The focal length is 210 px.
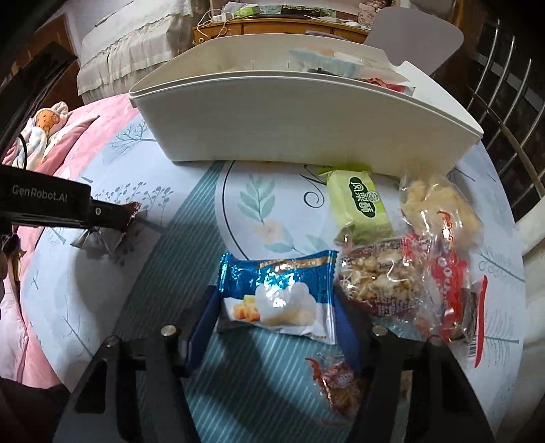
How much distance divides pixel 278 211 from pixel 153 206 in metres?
0.11

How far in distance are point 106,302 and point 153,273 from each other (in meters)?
0.05

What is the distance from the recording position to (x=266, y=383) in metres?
0.10

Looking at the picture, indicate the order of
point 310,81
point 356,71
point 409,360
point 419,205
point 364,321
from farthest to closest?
point 356,71 → point 419,205 → point 310,81 → point 364,321 → point 409,360

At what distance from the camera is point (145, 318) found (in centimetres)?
11.8

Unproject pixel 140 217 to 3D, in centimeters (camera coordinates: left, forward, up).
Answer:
(11.7, 15.7, 1.5)

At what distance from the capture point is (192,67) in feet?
0.62

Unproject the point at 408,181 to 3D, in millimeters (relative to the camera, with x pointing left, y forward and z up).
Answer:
(-119, 151, 47)

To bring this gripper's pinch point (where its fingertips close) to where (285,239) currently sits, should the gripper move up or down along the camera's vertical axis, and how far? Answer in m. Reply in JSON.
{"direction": "up", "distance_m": 0.033}

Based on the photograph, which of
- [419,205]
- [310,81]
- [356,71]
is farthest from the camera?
[356,71]

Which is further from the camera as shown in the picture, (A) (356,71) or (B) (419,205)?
(A) (356,71)

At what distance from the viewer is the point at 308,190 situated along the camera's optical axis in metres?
0.17

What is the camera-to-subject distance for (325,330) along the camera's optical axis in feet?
0.32

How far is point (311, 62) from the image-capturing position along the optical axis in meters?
0.17

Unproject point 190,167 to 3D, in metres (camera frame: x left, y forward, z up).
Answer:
(0.079, 0.181, 0.064)

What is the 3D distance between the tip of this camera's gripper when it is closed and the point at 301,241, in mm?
40

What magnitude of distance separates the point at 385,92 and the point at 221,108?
112mm

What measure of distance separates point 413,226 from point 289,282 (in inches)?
4.07

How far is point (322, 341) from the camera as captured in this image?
0.10 meters

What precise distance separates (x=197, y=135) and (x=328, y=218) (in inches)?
4.92

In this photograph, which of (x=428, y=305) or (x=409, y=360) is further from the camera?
(x=428, y=305)

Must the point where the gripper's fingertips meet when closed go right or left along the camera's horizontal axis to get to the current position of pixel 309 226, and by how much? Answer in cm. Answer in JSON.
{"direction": "right", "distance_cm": 2.5}

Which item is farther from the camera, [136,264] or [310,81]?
[136,264]

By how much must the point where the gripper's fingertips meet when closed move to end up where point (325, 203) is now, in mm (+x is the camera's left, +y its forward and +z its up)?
(-40, 31, 61)

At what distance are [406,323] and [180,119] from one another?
0.23 meters

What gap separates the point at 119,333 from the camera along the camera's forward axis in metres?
0.11

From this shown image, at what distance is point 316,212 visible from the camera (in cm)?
15.6
